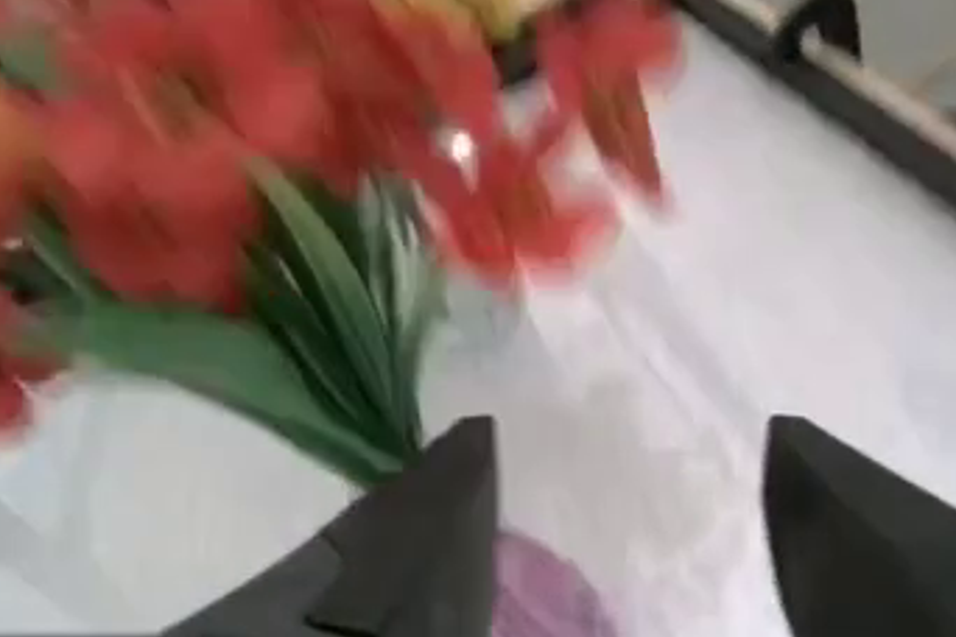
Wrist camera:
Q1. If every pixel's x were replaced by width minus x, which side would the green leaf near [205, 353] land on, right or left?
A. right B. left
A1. A

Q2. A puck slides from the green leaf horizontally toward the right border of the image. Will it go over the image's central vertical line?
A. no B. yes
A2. B

